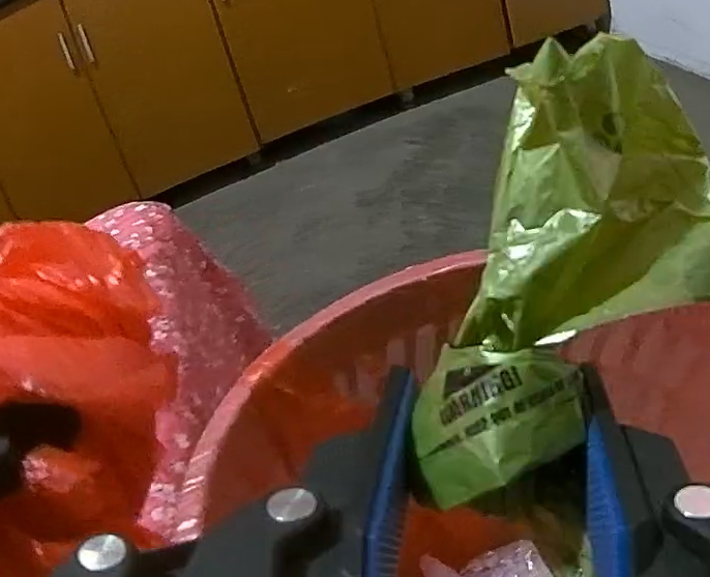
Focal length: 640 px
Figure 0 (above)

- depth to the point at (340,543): 7.8 cm
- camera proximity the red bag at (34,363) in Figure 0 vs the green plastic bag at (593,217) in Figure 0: The green plastic bag
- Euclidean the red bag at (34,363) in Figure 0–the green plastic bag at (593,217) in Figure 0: 11.7 cm
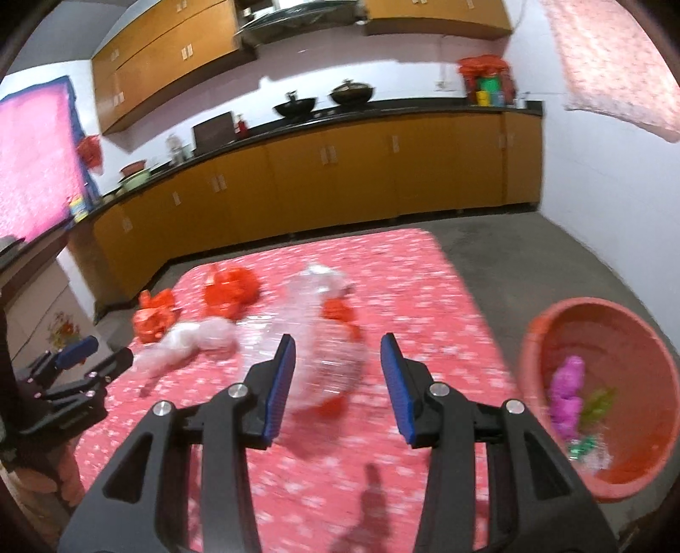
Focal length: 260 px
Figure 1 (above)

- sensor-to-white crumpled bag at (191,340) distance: 30.1 cm
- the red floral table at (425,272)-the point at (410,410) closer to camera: The point at (410,410)
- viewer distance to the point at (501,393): 18.7 cm
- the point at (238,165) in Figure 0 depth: 180.1 cm
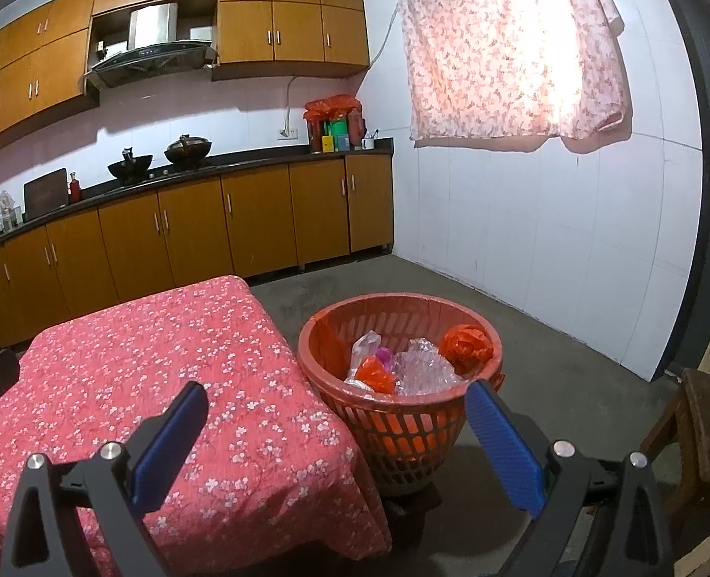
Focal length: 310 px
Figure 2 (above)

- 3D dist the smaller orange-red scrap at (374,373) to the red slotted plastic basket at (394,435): 11.6 cm
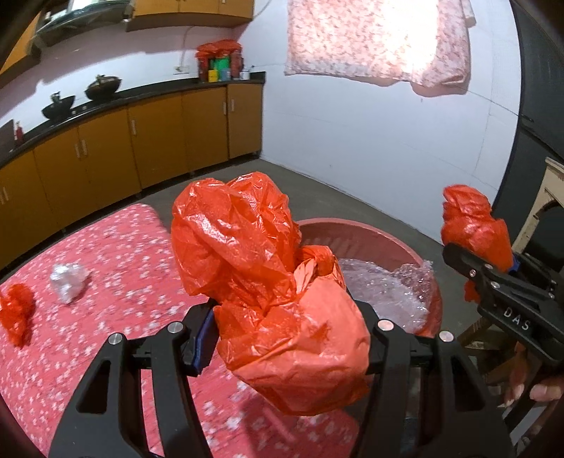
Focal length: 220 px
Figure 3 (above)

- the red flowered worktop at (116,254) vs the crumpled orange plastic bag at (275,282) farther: The red flowered worktop
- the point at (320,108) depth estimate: 134.2 cm
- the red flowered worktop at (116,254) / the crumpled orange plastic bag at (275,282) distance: 32.0 cm
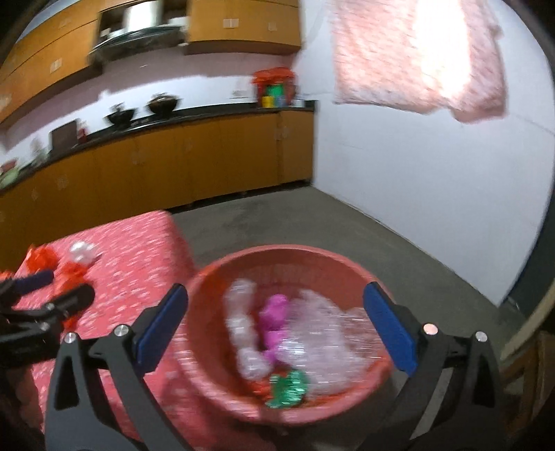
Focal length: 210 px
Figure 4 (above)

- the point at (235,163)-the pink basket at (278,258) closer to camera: The pink basket at (278,258)
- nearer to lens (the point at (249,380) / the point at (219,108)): The point at (249,380)
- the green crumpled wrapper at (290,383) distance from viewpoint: 27.4 cm
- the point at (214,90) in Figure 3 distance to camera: 135.2 cm
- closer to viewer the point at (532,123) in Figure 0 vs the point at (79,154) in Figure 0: The point at (532,123) in Figure 0
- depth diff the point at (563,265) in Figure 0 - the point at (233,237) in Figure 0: -143.5 cm
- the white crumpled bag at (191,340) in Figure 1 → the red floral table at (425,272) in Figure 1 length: 34.0 cm
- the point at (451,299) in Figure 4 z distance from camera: 73.0 cm
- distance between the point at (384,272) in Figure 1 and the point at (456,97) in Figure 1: 206.2 cm
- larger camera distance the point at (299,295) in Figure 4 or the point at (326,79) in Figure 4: The point at (326,79) in Figure 4
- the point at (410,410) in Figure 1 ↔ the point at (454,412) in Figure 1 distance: 1.4 cm
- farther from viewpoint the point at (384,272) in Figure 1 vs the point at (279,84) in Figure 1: The point at (279,84) in Figure 1
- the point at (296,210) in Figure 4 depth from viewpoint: 162.8 cm
